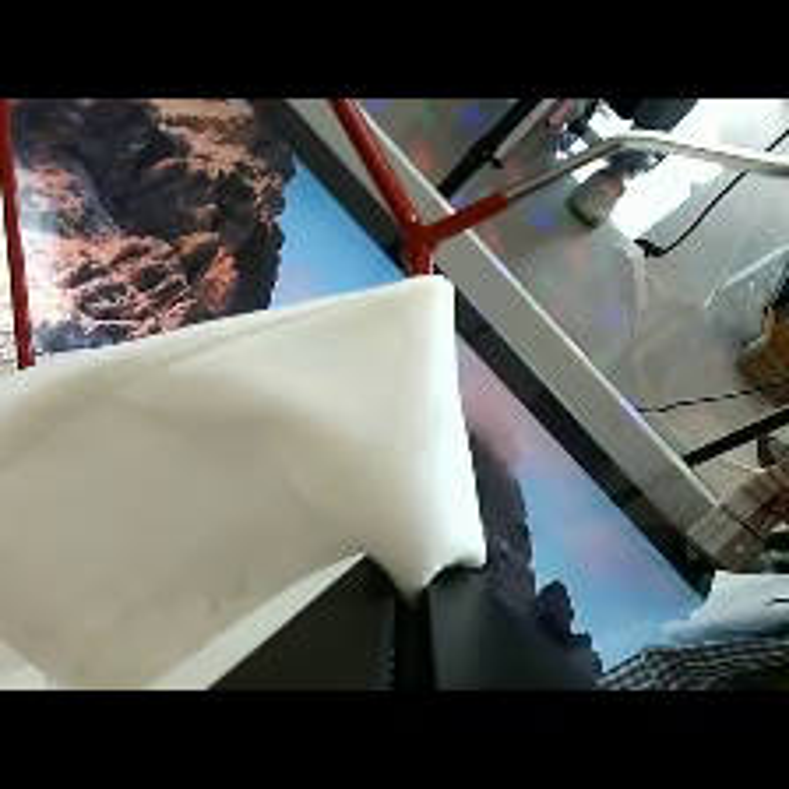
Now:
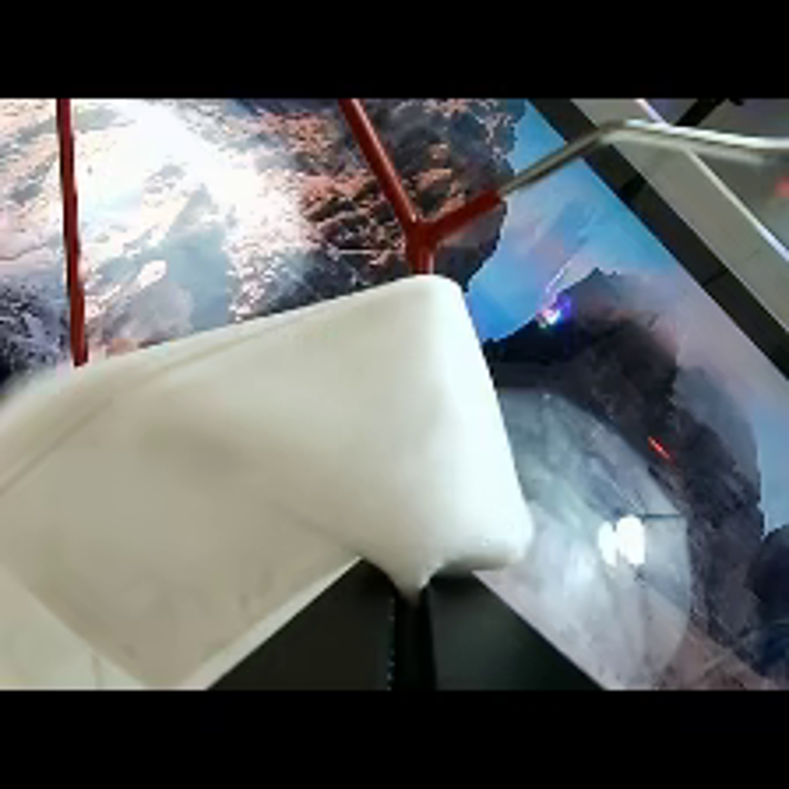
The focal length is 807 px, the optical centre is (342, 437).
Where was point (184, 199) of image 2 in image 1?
out of view
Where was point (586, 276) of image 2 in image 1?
hidden
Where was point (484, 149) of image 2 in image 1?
[252, 212]
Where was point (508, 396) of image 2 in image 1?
hidden
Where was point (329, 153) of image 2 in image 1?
[81, 212]
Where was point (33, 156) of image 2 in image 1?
out of view
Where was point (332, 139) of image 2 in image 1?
[84, 197]
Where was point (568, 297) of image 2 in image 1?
hidden
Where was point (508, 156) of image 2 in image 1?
[278, 220]
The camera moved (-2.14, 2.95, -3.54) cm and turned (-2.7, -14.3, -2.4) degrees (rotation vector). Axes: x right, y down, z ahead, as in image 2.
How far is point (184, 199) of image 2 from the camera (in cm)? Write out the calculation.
Match in image 1: out of view, so can't triangulate
Estimated depth ~ 57.3 cm
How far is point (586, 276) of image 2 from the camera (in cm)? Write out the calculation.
Match in image 1: hidden, so can't triangulate
Estimated depth ~ 67.5 cm
